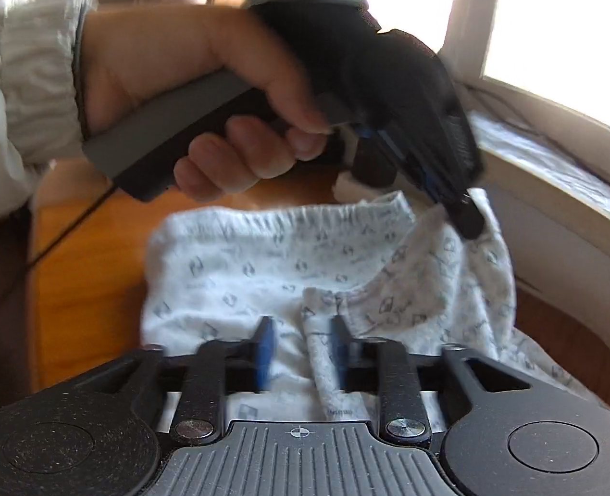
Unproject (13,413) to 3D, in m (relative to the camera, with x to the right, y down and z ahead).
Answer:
(-0.058, 0.033, 0.049)

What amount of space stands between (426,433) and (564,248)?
316mm

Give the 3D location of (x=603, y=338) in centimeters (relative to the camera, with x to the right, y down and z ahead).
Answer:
(28.4, 8.6, 24.8)

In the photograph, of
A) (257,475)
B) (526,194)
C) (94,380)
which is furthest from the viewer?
(526,194)

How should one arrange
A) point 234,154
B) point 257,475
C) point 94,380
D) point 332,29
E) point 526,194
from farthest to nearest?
point 526,194, point 234,154, point 332,29, point 94,380, point 257,475

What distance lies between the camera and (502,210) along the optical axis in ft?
1.06

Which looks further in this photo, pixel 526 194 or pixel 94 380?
pixel 526 194

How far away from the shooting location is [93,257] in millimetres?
233

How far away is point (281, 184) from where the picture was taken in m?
0.40

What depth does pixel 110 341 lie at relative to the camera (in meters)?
0.18

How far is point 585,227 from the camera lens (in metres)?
0.23

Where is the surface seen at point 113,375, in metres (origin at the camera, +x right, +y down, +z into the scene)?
(-0.045, 0.030, 0.073)

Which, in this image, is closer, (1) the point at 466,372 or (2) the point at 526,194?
(1) the point at 466,372

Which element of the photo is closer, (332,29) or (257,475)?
(257,475)

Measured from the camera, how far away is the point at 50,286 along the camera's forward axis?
0.649ft

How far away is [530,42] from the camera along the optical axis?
357 millimetres

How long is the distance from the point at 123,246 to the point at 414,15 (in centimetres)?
60.7

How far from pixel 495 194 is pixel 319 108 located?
27.2 cm

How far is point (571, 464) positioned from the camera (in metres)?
0.04

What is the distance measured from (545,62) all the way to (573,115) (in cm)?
9.6

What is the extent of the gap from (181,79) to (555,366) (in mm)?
267

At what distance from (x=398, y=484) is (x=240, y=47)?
0.13 metres

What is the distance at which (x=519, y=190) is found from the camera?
27.5cm
